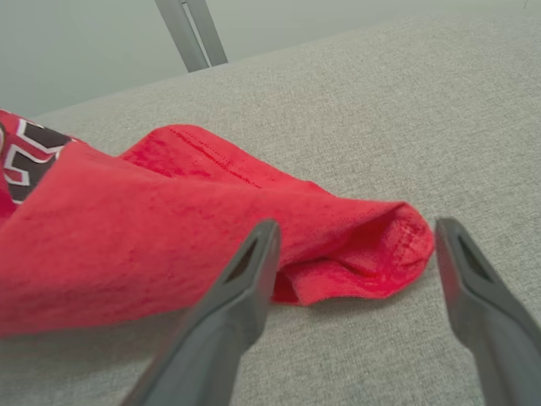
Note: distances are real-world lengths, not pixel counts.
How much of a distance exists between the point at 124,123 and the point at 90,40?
1.410ft

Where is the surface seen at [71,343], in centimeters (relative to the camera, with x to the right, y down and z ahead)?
(-9.2, 6.6, 20.2)

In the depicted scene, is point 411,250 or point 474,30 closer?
point 411,250

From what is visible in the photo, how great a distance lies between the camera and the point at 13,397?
192mm

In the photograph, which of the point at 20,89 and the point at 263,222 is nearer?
the point at 263,222

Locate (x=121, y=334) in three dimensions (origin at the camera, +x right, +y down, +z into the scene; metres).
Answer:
(-0.068, 0.061, 0.197)

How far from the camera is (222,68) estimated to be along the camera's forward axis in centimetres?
42.2

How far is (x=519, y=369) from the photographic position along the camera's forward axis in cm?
6.0

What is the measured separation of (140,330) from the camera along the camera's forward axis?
0.196 meters

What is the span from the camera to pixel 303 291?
0.164 meters

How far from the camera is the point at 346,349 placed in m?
0.160

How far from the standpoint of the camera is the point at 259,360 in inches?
6.62

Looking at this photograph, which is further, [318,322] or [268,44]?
[268,44]

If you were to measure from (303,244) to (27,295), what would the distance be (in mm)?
107

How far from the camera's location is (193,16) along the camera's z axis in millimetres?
686

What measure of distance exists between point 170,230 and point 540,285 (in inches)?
6.18

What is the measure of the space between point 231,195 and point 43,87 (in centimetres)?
71.6

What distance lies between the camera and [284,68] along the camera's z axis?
37.4 centimetres

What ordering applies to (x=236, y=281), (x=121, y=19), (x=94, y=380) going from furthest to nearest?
(x=121, y=19), (x=94, y=380), (x=236, y=281)

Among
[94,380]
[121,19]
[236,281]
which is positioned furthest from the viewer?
[121,19]

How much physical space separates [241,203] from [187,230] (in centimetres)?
2.4

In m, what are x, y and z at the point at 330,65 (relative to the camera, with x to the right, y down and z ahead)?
(0.054, -0.125, 0.351)
